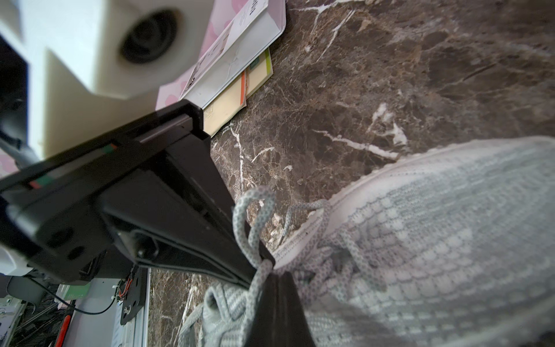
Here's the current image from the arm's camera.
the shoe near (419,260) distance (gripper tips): 73 mm
